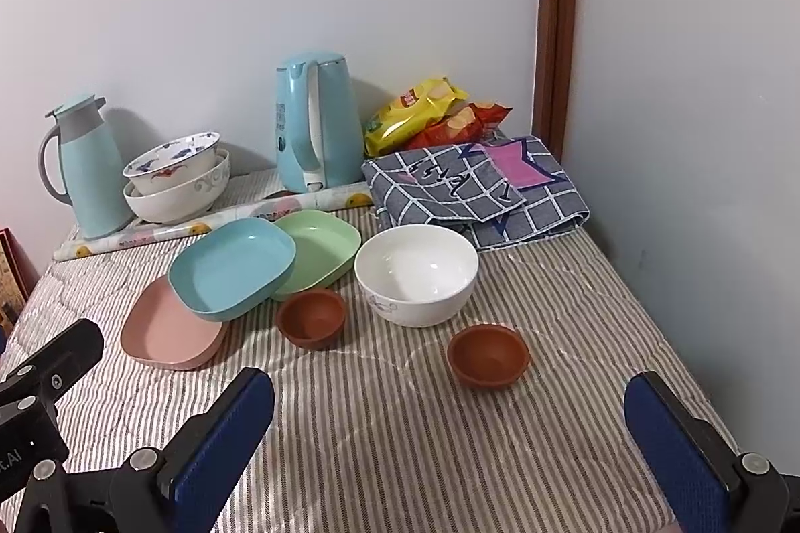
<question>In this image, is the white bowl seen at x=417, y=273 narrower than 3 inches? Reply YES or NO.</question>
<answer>NO</answer>
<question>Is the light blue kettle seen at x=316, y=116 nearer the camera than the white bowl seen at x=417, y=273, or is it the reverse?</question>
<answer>the white bowl</answer>
